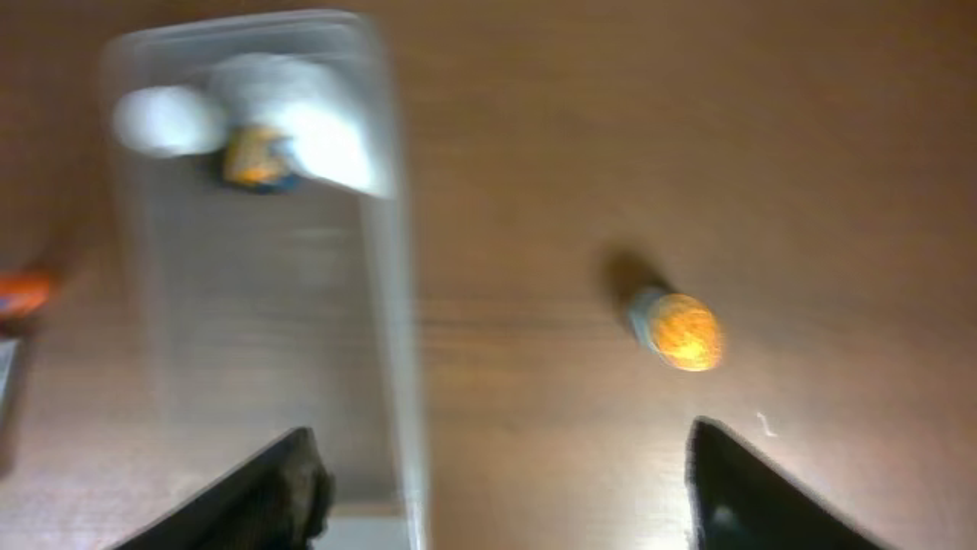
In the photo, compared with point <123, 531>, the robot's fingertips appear higher.
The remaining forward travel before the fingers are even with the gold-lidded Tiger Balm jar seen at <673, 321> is 19.6 centimetres.
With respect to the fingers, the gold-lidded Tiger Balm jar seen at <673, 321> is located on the right.
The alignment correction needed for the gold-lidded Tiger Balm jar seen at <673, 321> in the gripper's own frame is 11.6 centimetres right and 8.3 centimetres down.
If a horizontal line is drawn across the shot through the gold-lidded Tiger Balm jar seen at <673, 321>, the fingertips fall below it.
